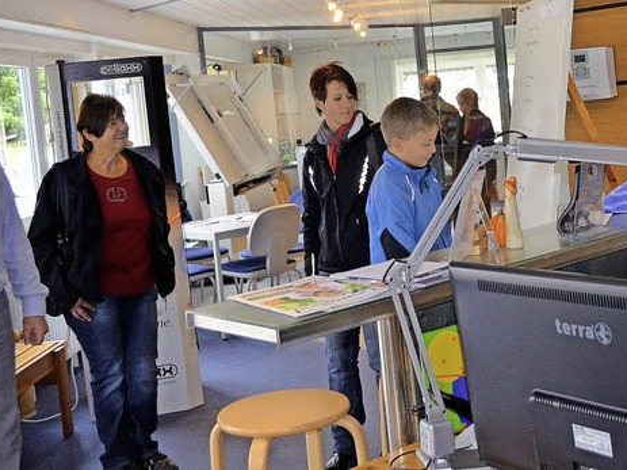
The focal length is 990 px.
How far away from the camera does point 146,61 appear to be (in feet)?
15.0

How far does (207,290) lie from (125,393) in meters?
4.70

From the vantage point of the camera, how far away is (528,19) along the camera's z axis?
4277mm

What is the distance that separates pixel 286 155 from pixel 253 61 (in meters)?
1.22

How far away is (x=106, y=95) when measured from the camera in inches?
154

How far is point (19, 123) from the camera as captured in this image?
6.86m

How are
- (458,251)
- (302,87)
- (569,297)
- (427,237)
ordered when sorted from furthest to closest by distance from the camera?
(302,87), (458,251), (427,237), (569,297)

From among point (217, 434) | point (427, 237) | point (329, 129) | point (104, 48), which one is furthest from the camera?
point (104, 48)

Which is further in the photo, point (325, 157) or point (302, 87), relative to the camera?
point (302, 87)

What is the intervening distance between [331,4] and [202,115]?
3.25 meters

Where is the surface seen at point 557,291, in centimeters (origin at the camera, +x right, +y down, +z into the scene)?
(33, 8, 133)

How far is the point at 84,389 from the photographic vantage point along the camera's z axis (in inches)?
218

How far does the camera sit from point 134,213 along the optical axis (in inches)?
148

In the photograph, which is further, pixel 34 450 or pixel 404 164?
pixel 34 450

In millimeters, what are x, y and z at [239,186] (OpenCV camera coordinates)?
(-462, -303, 6157)

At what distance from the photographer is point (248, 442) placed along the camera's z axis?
168 inches

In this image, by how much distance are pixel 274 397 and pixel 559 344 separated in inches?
60.4

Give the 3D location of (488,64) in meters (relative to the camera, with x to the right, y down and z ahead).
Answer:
(1.10, -1.07, 6.23)

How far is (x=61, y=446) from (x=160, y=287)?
1110mm

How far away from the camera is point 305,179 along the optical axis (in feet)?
11.9

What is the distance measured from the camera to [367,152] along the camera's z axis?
11.2 feet

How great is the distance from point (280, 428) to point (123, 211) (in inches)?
57.8

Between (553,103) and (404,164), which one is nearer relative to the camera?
(404,164)
